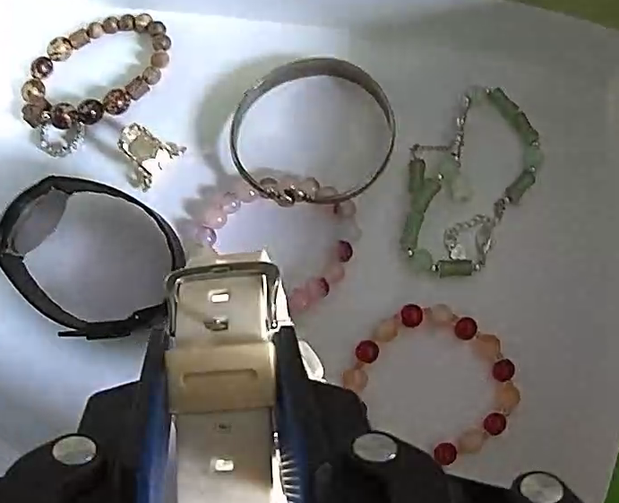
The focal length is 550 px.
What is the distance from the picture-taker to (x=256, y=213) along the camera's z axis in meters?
0.201

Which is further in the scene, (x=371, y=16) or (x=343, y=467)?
(x=371, y=16)

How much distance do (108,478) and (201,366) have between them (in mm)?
34

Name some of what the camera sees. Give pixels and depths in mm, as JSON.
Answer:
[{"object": "cream watch", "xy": [222, 384], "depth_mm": 105}, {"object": "black watch", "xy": [88, 263], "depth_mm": 202}]

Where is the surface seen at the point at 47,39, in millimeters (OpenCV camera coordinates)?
(-123, -101, 227)

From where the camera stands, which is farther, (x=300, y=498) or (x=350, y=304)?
(x=350, y=304)

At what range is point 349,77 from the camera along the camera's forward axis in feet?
0.684

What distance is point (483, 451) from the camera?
0.574 ft

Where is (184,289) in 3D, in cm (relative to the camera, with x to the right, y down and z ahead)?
(-2.7, 0.8, 11.6)

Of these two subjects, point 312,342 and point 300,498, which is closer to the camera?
point 300,498

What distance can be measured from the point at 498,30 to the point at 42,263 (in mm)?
200

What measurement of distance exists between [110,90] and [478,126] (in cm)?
15.3

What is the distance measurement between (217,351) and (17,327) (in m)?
0.135

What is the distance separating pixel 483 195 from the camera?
7.68 inches

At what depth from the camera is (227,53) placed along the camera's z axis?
217 mm

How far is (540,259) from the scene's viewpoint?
0.188 meters

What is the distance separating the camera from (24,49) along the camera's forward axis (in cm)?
22.6

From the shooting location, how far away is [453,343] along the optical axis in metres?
0.185
